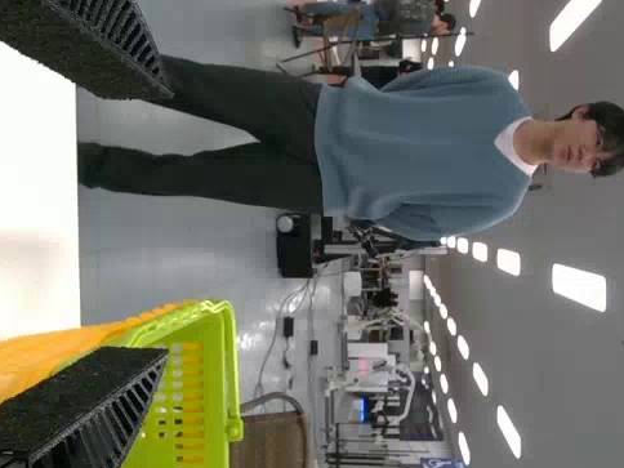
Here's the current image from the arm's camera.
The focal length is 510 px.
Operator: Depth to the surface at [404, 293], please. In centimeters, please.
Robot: I'd say 937.4 centimeters.
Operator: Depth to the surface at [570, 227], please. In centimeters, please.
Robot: I'd say 456.1 centimeters.
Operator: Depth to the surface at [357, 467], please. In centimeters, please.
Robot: I'd say 762.4 centimeters.
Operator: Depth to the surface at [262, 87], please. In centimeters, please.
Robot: I'd say 149.5 centimeters.
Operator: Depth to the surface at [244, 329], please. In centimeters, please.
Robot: I'd say 368.2 centimeters.
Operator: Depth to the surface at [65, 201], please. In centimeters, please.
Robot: I'd say 61.3 centimeters.
